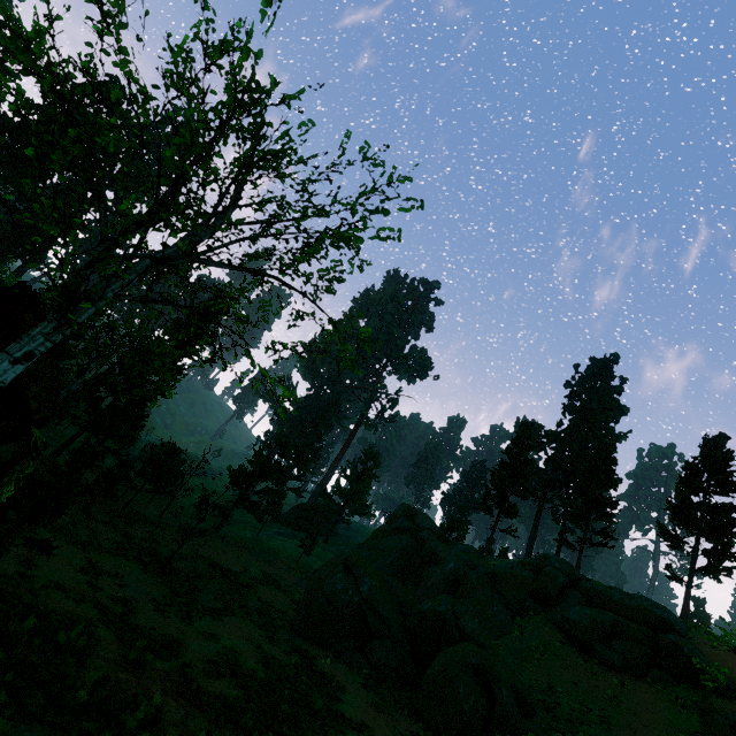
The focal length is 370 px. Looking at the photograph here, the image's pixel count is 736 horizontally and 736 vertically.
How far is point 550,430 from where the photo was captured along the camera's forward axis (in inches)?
2350

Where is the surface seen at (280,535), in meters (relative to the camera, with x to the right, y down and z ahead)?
(-12.32, 23.43, 51.53)

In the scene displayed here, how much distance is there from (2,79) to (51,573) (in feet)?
49.1

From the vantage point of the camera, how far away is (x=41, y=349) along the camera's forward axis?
9195 millimetres

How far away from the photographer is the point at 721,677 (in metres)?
8.98

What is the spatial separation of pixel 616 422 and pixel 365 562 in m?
49.5

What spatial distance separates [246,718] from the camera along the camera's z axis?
366 inches

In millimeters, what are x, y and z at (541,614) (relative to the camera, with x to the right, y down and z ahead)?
(12419, 17700, 26406)

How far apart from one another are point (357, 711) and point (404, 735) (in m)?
1.96

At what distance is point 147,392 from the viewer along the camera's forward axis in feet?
109

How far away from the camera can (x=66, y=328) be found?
9508 mm

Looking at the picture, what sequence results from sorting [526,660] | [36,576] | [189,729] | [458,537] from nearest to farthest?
1. [189,729]
2. [36,576]
3. [526,660]
4. [458,537]

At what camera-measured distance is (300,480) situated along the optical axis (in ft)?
204

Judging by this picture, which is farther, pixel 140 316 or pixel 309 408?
pixel 309 408

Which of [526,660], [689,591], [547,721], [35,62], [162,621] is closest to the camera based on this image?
[35,62]

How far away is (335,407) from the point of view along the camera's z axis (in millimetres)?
69562

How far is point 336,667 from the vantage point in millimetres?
18188

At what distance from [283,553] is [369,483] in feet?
69.8

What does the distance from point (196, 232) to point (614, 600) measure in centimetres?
3239

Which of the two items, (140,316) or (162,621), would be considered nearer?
(162,621)

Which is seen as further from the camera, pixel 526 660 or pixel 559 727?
pixel 526 660

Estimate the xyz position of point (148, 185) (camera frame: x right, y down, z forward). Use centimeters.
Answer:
(-549, -457, 923)

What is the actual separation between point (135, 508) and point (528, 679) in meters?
33.3
